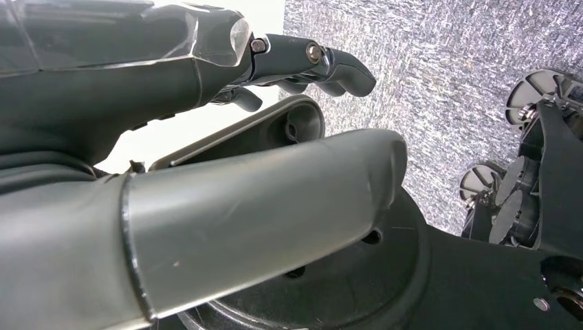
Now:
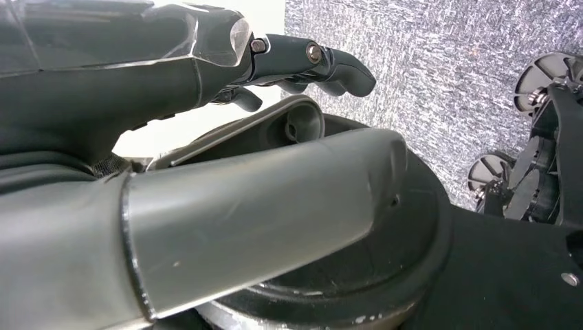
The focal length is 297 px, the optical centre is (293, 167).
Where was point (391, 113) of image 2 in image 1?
[387, 119]
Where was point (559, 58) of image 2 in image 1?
[548, 75]
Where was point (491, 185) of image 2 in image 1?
[482, 196]
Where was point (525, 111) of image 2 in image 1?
[516, 125]
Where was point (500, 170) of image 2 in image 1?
[491, 181]
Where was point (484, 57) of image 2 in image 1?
[478, 70]
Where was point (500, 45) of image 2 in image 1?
[493, 59]
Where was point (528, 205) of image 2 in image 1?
[511, 225]
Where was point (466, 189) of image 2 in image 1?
[458, 197]
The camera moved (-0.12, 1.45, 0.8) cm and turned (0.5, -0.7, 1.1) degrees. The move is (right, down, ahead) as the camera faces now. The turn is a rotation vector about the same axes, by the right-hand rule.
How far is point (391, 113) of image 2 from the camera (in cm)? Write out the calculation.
In image 1: (387, 119)
Lens distortion: small
With the camera's turn undone = (387, 119) rotated by (-0.5, 0.7, -1.1) degrees = (390, 120)
Disparity in y = 120 - 113 = 7 px, too small to triangulate
Depth by eye ≈ 63.6 cm
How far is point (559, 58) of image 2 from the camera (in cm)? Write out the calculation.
In image 1: (548, 75)
Lens distortion: small
With the camera's turn undone = (548, 75) rotated by (-0.5, 0.7, -1.1) degrees = (552, 72)
Disparity in y = 72 - 58 = 14 px
Pixels from centre = 72 - 167 = -95 px
Depth = (focal length × move down - pixels from centre × move ahead) / disparity = (297 × 1.45 - (-95) × 0.8) / 14 = (430.65 - (-76)) / 14 = 506.65 / 14 = 36.2 cm
